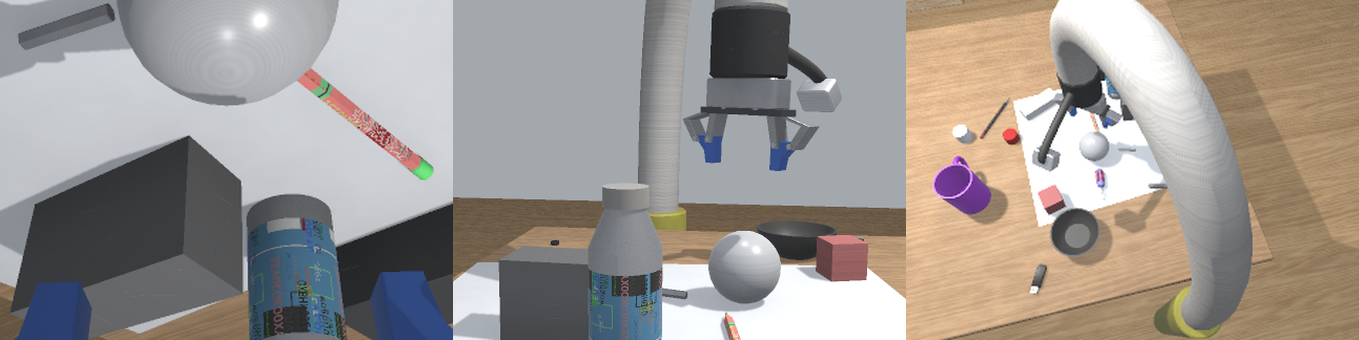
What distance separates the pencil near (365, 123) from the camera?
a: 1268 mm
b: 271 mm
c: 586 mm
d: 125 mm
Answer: b
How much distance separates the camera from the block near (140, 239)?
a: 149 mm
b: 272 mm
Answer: b
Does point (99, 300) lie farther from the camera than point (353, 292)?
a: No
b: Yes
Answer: a
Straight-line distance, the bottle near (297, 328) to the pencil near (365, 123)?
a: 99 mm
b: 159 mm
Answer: a
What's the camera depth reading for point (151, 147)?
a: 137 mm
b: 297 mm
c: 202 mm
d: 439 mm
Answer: b
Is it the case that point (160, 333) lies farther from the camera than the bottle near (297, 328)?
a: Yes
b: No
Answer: a
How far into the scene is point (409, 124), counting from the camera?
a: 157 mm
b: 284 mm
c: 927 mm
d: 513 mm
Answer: b
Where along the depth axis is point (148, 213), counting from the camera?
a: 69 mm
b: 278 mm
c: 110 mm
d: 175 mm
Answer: b
